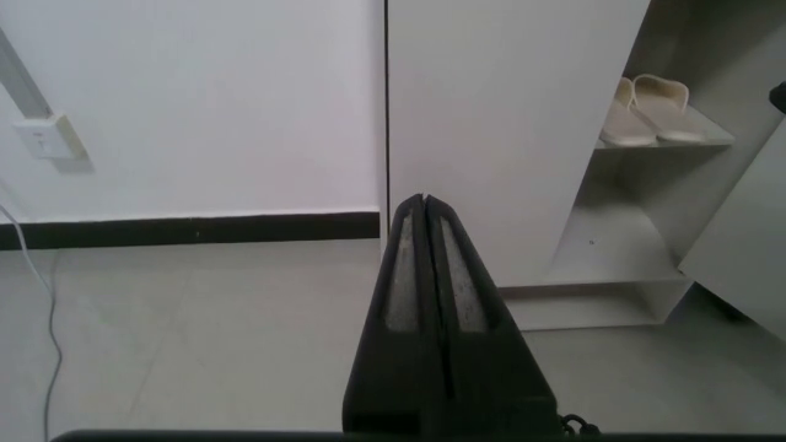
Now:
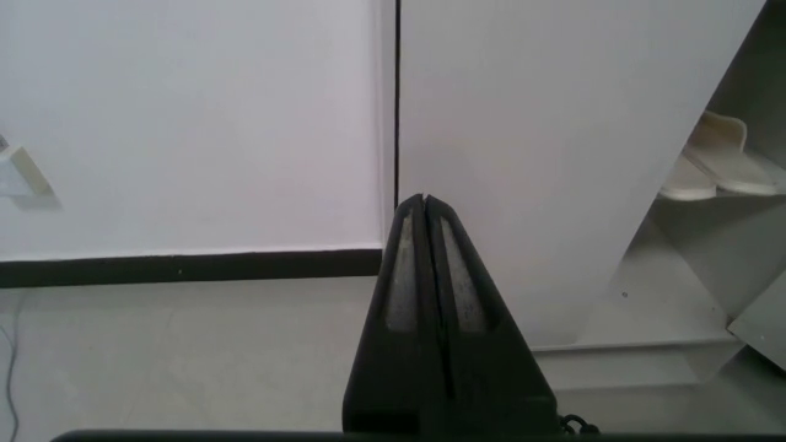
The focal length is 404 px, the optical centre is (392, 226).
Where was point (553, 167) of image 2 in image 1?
[512, 108]
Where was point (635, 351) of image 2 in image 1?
[603, 296]
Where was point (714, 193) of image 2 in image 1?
[654, 141]
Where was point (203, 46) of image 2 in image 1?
[224, 24]
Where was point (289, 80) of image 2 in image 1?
[298, 54]
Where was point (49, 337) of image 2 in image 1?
[83, 289]
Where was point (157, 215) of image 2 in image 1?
[179, 179]
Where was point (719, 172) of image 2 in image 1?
[659, 125]
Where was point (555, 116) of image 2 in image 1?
[510, 64]
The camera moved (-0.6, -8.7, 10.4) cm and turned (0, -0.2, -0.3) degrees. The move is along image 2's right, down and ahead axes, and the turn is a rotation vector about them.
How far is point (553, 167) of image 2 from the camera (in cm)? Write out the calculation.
Match in image 1: (512, 108)
Lens distortion: small
Corrected for the turn = (512, 108) rotated by (0, 0.2, 0.3) degrees = (514, 109)
Disparity in y = 109 - 167 = -58 px
Pixels from centre = 109 - 226 = -117 px
Depth = (focal length × move down - pixels from centre × move ahead) / disparity = (404 × (-8.7) - (-117) × 10.4) / (-58) = (-3514.8 - (-1216.8)) / (-58) = -2298 / (-58) = 39.6 cm
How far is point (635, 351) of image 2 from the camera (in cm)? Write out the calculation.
Match in image 1: (603, 296)
Lens distortion: small
Corrected for the turn = (603, 296) rotated by (0, 0.2, 0.3) degrees = (604, 297)
Disparity in y = 297 - 351 = -54 px
Pixels from centre = 297 - 226 = 71 px
Depth = (focal length × move down - pixels from centre × move ahead) / disparity = (404 × (-8.7) - 71 × 10.4) / (-54) = (-3514.8 - 738.4) / (-54) = -4253.2 / (-54) = 78.8 cm
